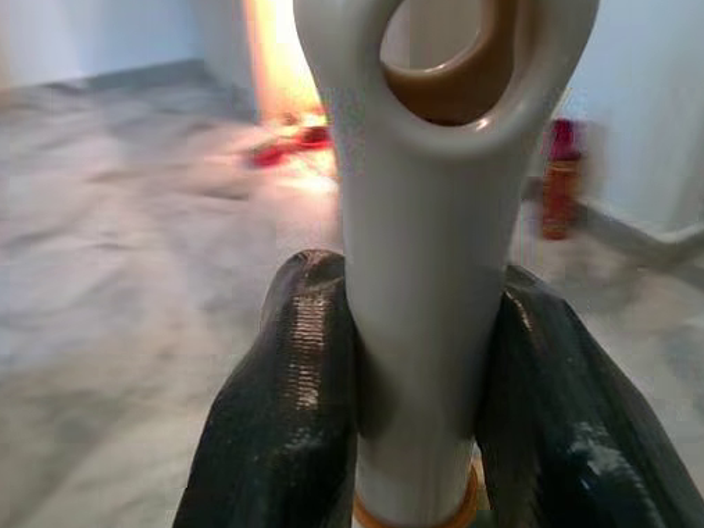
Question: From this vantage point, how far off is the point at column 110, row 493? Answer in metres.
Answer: About 0.898 metres

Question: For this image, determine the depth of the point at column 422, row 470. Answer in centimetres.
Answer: About 8.8 centimetres

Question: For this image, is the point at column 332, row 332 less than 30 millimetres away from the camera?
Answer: Nope

